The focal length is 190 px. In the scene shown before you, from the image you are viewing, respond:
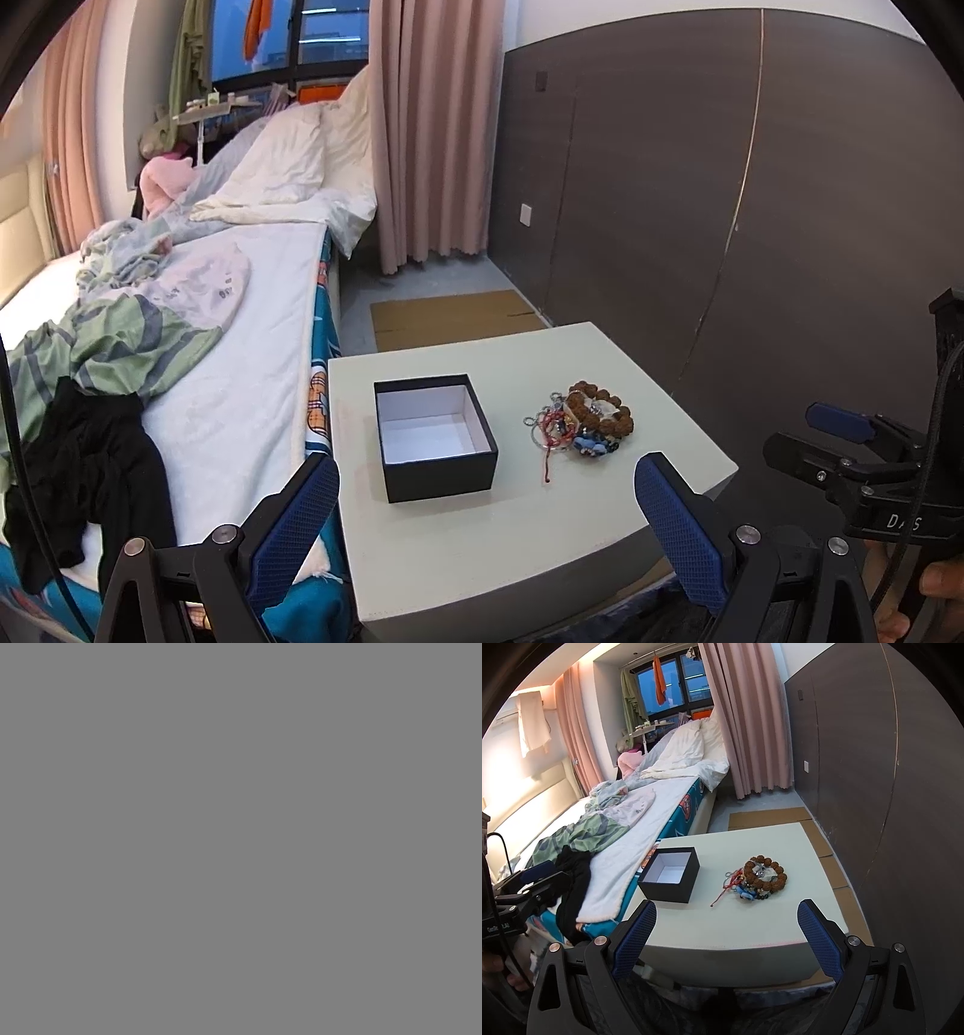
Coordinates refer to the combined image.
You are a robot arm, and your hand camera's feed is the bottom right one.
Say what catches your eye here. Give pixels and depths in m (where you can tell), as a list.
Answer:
- dark panelled wall (889, 779)
- bed (626, 836): 0.646 m
- black box (669, 874): 0.437 m
- pale low table (738, 923): 0.304 m

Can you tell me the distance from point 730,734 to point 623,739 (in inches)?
57.56

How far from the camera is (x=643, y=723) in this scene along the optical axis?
1861 mm

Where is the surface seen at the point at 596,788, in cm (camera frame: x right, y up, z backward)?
(-108.1, 52.0, -121.8)

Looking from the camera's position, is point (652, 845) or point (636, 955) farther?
point (652, 845)

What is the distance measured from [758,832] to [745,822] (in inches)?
38.01

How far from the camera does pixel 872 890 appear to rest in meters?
0.590

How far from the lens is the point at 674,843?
1.799 ft

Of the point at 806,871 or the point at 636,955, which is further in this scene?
the point at 806,871

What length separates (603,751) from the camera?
1.659 meters

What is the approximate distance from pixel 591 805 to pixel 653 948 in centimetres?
116.3

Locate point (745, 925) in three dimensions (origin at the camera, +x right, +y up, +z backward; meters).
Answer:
(0.034, -0.128, -0.299)

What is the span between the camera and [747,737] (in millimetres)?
1455

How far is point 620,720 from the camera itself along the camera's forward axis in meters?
1.754

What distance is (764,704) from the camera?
4.085 feet

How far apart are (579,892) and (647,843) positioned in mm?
277

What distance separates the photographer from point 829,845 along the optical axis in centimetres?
105.7
